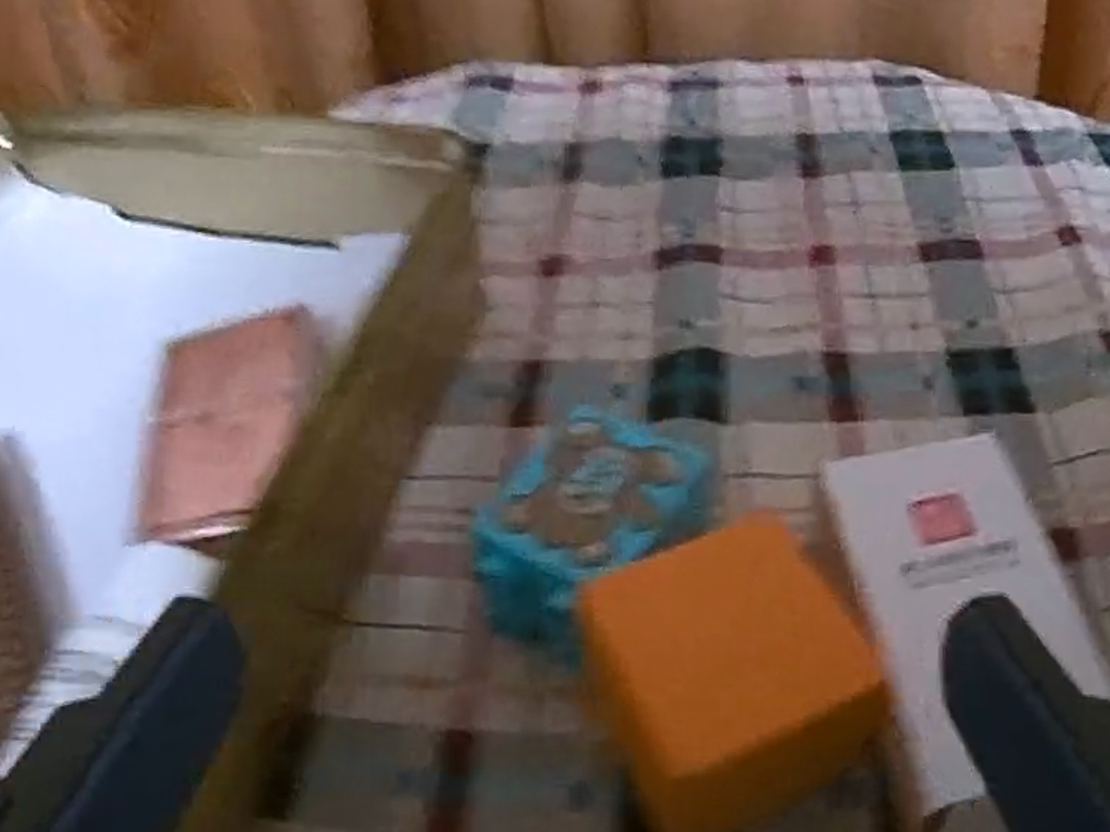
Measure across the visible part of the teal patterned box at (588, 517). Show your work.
Physical span ~ 5.3 cm
Opposite edges: (490, 621), (672, 431)
Span in the image = sqrt((672 - 490)**2 + (621 - 431)**2) = 263 px
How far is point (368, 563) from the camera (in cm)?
19.8
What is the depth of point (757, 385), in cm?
23.2
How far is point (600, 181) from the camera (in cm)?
30.5
